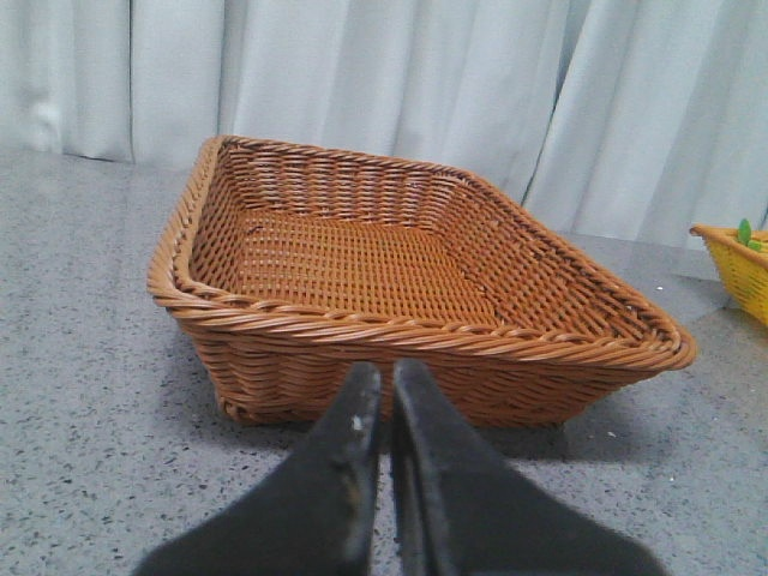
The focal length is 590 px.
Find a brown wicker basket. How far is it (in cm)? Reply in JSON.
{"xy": [396, 348], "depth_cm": 22.4}
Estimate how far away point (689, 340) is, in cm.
27.1
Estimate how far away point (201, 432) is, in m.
0.25
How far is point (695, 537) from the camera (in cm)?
25.1
